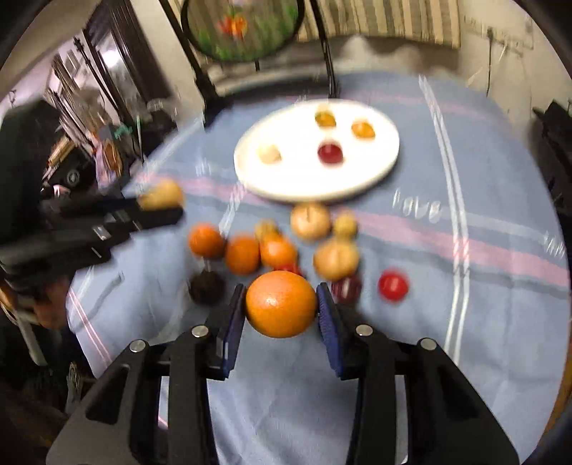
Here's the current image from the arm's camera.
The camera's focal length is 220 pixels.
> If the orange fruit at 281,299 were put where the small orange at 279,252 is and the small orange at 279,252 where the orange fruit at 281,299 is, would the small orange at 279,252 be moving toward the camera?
Yes.
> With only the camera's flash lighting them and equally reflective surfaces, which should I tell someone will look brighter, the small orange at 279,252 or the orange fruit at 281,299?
The orange fruit.
